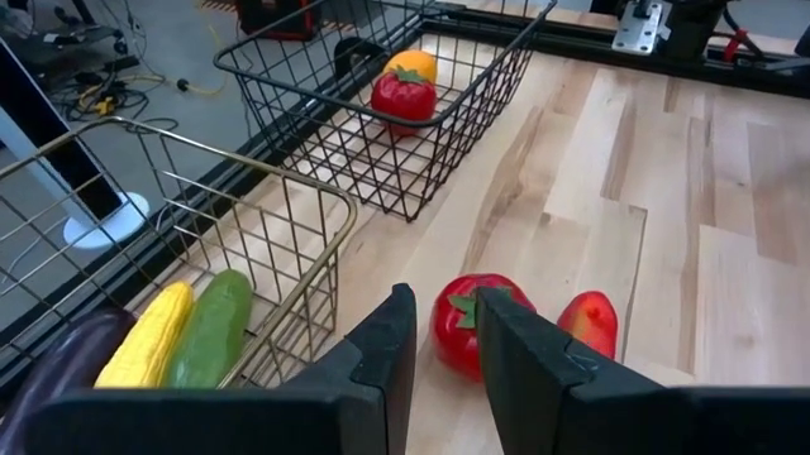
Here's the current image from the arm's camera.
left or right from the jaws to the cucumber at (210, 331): Left.
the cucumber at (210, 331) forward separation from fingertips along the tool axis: 126 millimeters.
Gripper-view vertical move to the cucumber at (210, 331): Down.
